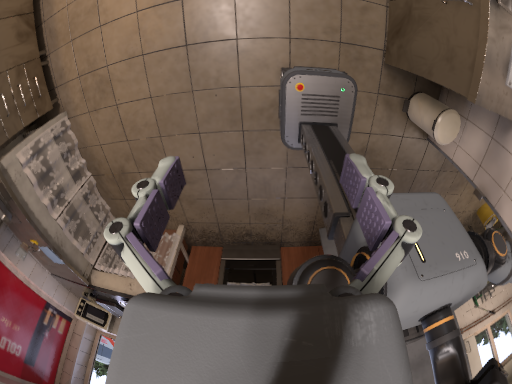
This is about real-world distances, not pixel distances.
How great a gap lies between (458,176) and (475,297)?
5.855ft

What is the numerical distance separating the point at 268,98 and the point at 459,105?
135.2 cm

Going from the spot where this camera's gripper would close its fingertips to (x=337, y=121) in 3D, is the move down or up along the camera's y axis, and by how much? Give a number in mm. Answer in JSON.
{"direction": "up", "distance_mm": 375}

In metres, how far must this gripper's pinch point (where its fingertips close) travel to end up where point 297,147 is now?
1.13

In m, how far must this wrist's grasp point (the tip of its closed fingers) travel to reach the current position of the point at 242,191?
1.63

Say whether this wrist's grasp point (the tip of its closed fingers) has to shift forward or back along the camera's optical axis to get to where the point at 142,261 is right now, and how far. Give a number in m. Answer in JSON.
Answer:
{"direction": "back", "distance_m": 0.066}

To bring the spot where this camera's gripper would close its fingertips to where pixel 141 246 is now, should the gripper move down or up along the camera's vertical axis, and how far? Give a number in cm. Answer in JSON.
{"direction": "down", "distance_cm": 3.8}

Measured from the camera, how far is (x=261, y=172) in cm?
164.3

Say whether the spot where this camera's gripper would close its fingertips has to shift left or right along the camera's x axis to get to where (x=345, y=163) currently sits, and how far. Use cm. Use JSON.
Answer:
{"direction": "right", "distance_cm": 5.3}

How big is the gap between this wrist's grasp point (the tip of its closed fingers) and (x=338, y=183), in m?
0.63

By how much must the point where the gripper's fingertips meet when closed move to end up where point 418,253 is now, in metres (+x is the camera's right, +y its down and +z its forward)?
(0.249, 0.112, 0.124)

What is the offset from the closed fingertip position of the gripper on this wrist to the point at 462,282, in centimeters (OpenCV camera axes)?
(33.5, 16.5, 8.0)

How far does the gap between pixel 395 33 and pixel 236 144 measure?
4.086 ft

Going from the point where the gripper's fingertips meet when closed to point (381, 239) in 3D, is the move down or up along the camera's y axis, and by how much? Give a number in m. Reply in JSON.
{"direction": "down", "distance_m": 0.039}

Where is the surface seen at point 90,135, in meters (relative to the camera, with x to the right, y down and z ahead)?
(-1.391, -0.475, 1.414)

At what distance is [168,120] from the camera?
4.500ft

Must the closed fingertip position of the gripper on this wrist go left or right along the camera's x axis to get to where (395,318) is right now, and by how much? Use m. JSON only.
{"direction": "right", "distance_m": 0.031}

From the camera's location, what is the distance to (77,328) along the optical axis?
5.699 ft

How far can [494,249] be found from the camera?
242mm

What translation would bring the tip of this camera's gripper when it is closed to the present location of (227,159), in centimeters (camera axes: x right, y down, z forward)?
(-21.3, -22.3, 143.6)
